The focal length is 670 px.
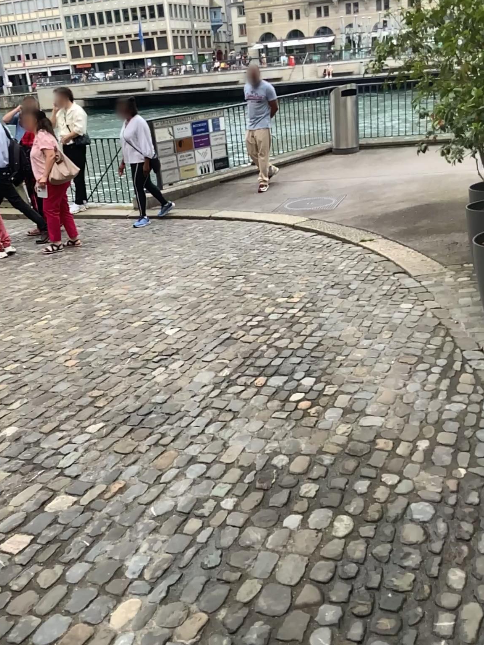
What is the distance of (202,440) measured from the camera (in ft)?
10.3

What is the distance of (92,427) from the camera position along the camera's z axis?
11.0 feet

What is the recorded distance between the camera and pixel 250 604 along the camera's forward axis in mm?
2137

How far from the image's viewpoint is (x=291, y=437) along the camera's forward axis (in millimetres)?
3091

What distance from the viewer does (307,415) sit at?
3.28m

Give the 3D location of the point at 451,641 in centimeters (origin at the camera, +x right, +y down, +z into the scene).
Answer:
(60, 92, 193)

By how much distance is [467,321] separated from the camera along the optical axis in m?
4.25

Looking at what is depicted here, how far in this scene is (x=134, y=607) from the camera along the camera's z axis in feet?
7.12

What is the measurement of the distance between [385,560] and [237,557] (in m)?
0.51

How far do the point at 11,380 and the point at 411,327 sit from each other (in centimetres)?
248

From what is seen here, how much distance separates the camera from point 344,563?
227cm

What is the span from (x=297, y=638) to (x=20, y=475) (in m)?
1.54

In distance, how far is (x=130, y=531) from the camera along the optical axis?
2.53 m

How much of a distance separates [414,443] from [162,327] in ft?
7.27

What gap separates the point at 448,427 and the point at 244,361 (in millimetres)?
1333

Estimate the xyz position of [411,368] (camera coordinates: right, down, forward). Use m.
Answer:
(0.94, 0.25, 3.69)

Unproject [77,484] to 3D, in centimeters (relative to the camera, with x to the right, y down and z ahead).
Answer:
(-70, 69, 287)
